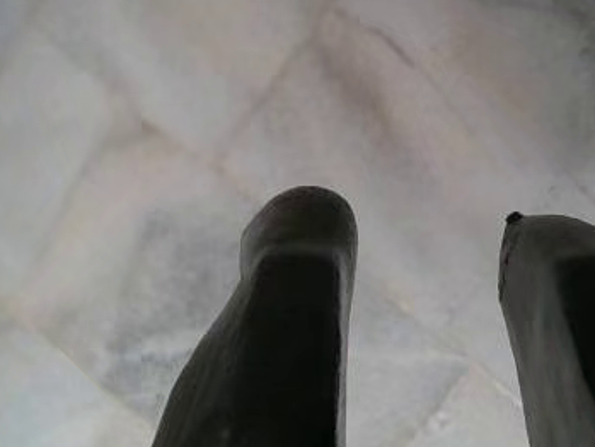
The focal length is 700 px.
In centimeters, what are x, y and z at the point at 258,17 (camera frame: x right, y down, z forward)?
(-3.9, -20.4, 67.4)

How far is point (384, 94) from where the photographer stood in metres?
0.642

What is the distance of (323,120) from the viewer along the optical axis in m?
0.658

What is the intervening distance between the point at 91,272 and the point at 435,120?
0.376 m

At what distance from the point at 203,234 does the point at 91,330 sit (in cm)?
15.2

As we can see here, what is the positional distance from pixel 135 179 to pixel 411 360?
32.4 centimetres

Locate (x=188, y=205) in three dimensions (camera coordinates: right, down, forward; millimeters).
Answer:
(-106, -19, 695)

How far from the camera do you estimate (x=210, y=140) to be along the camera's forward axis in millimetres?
688

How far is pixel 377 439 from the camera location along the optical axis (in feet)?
2.122

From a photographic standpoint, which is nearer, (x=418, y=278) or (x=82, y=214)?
(x=418, y=278)

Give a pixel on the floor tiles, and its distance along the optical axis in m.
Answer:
(123, 36), 0.713 m

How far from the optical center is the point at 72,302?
2.396 ft

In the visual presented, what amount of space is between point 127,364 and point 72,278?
0.103 metres

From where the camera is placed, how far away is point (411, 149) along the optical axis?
2.086 ft

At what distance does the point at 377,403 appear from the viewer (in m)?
0.647

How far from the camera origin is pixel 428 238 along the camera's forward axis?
63.2 centimetres
